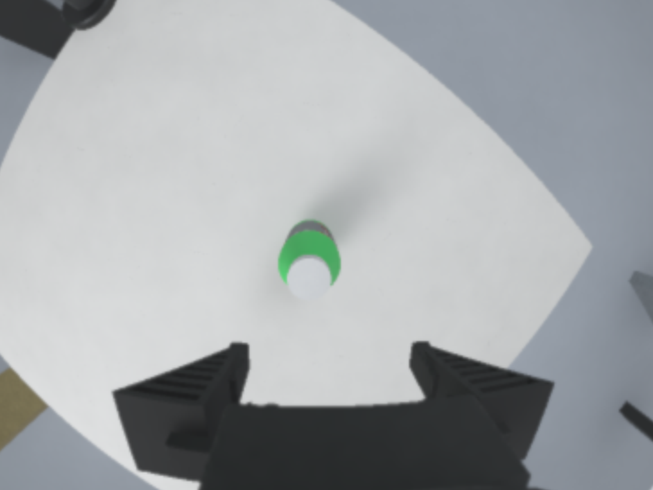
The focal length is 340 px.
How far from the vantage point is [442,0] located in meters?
1.019

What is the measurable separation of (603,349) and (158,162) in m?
2.002

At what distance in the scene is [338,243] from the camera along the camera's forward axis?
38.3cm

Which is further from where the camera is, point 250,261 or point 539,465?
point 539,465

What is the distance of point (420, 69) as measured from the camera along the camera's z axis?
1.152 feet

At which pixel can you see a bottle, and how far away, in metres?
(309,268), 0.234 metres

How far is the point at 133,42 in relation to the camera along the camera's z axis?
12.88 inches

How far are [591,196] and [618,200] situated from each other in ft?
0.675

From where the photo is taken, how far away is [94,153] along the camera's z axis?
0.350m

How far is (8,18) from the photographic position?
0.597m

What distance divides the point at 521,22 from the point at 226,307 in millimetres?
1482

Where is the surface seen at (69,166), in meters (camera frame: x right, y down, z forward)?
(-0.334, -0.097, 0.351)

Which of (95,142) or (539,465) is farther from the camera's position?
(539,465)

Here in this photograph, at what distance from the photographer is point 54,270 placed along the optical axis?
1.227 feet

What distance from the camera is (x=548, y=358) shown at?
1304 millimetres

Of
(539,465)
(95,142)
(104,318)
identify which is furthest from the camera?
(539,465)

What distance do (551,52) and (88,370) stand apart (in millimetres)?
1753

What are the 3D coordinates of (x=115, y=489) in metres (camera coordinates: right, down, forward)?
(-1.176, 1.439, 1.373)
